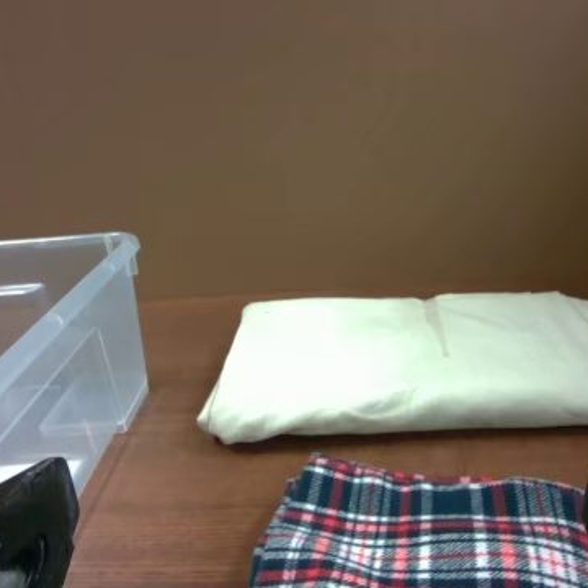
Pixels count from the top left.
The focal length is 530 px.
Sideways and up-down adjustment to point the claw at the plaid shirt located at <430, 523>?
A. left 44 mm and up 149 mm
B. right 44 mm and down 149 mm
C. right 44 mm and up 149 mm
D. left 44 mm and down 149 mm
B.
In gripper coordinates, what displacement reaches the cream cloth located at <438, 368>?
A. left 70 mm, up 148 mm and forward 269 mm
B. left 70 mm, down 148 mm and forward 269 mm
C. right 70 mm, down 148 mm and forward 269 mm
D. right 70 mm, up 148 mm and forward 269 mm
C.
